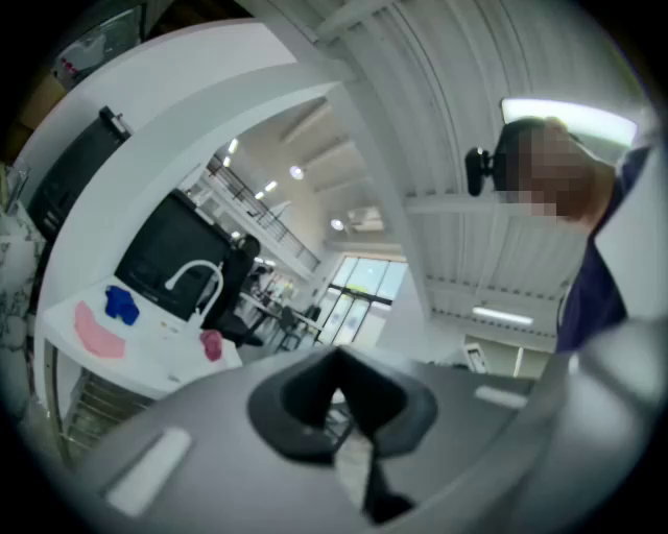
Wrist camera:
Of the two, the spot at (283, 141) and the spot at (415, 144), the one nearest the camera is the spot at (415, 144).
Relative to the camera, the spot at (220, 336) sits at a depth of 0.65 meters.
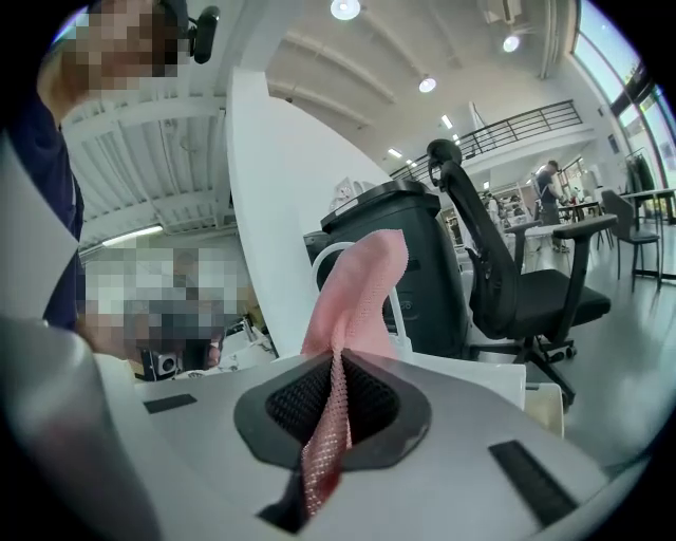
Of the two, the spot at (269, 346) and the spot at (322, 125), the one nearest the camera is the spot at (269, 346).
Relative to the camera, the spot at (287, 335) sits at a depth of 0.62 meters.
